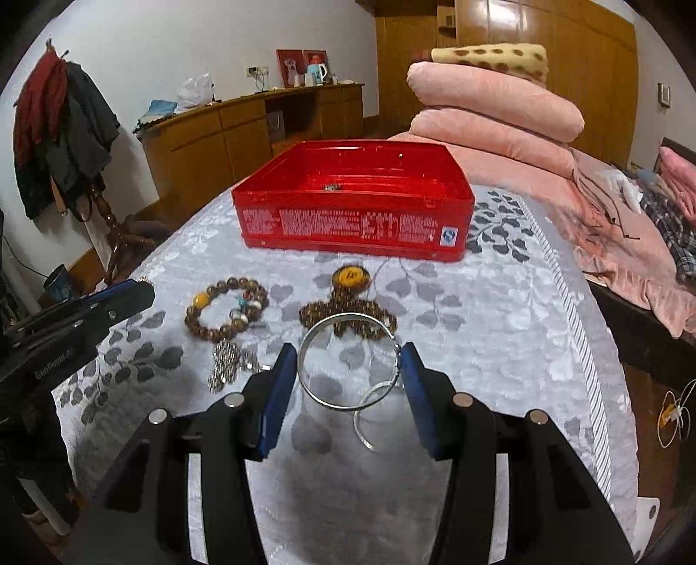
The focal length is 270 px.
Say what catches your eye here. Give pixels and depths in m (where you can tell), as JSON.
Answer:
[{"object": "coat stand", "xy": [65, 131]}, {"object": "grey leaf-pattern bedspread", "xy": [500, 313], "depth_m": 0.204}, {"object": "amber pendant", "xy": [348, 300], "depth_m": 0.213}, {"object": "silver chain", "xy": [226, 361]}, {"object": "large silver bangle", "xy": [348, 361]}, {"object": "wooden bead bracelet", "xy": [226, 311]}]

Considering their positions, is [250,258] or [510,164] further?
[510,164]

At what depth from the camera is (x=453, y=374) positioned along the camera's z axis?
6.64 inches

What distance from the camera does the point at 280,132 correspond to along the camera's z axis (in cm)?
176.5

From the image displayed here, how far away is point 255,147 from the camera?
1.60 m

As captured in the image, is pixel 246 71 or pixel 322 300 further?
pixel 246 71

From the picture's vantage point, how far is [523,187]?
0.60m

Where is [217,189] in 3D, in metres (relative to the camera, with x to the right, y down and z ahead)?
(-0.846, -0.617, 1.490)

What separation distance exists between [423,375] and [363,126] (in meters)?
3.06

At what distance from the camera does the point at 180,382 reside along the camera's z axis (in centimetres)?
16.7

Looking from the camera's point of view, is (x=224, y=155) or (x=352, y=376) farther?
(x=224, y=155)

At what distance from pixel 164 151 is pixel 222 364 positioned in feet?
5.21

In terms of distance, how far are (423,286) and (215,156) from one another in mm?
1657

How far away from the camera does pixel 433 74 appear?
674mm

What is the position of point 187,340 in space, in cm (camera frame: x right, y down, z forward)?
(-13.9, 4.8, 19.6)

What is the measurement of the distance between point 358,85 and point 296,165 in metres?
2.61

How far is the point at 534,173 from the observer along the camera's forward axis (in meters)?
0.66

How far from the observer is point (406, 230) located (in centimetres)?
24.2
